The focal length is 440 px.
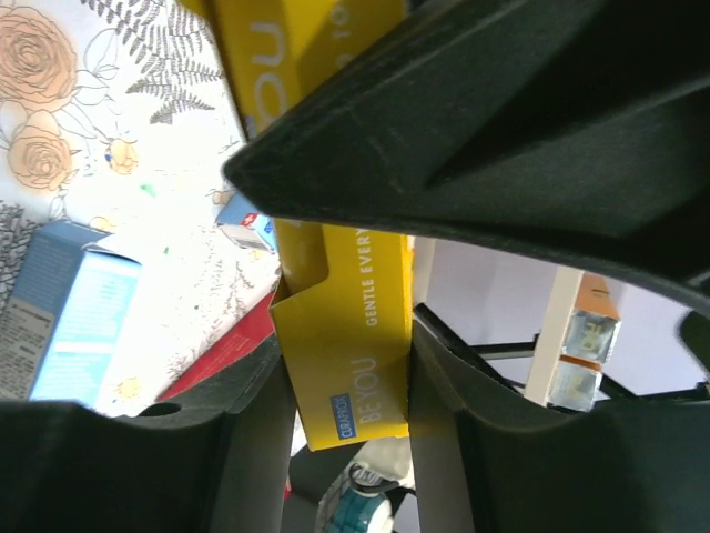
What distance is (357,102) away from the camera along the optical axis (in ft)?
0.21

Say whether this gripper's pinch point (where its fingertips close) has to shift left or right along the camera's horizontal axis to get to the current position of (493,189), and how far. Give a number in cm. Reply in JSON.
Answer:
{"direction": "right", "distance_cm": 2.5}

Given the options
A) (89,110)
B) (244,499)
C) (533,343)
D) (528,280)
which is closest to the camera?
(244,499)

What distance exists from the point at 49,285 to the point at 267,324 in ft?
0.56

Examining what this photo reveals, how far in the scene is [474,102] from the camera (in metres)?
0.07

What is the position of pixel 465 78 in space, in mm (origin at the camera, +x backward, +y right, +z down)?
(-63, 16, -28)

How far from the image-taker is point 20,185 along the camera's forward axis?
18.9 centimetres

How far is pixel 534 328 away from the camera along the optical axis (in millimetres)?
682

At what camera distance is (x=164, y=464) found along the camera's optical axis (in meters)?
0.04

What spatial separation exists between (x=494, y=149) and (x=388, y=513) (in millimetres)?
645

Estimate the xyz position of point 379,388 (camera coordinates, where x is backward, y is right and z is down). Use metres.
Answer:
(-0.119, 0.007, 0.032)

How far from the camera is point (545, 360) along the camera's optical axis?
41.3 centimetres

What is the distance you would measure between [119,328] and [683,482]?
0.22 m

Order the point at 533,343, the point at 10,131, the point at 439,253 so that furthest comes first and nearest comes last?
the point at 439,253, the point at 533,343, the point at 10,131

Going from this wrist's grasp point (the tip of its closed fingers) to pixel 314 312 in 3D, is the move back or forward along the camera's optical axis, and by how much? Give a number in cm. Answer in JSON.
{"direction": "back", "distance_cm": 4.8}

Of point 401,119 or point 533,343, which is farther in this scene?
point 533,343

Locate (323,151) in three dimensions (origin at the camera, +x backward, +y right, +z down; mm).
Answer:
(-72, -5, -20)

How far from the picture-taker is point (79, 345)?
19.1 cm

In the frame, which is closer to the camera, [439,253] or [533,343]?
[533,343]

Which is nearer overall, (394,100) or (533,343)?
(394,100)

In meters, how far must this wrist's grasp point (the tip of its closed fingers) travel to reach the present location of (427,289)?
0.59

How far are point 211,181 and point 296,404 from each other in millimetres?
217

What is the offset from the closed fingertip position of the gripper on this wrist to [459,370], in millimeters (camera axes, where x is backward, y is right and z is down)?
(53, 24, 3)

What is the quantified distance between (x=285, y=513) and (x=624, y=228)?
8.9cm

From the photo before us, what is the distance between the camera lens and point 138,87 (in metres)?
0.23

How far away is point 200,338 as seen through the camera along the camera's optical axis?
0.31 metres

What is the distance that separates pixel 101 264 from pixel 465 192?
6.91 inches
